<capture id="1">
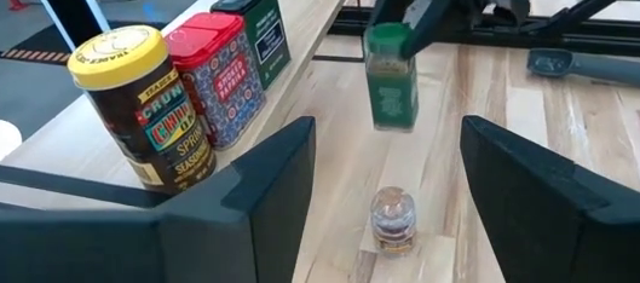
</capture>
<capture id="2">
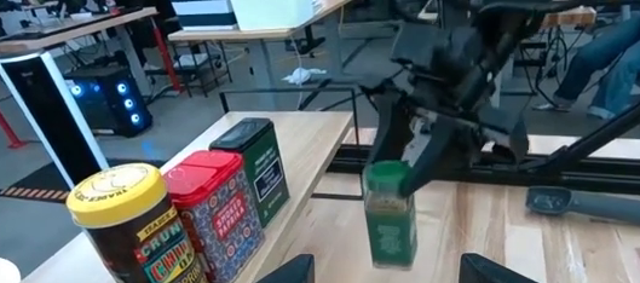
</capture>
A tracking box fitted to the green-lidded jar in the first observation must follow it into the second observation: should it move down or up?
Down.
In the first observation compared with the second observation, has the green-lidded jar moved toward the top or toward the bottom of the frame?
Toward the top.
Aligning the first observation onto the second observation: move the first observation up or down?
Down.
